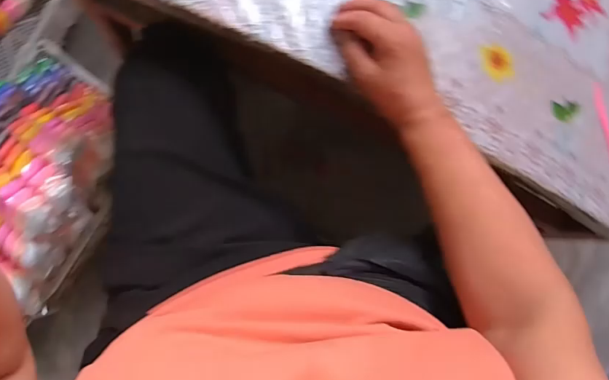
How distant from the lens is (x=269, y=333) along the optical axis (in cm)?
26.1

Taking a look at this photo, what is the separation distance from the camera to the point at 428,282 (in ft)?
1.30

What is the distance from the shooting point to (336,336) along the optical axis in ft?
0.88

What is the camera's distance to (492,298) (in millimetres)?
318

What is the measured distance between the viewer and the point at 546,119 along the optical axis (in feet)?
1.55

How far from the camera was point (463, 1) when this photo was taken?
1.521ft

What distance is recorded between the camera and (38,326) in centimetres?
94.1

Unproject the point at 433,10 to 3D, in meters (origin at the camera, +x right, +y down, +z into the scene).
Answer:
(0.146, -0.193, 0.455)

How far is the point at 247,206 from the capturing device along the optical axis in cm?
49.9

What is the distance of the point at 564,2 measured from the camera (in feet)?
1.62
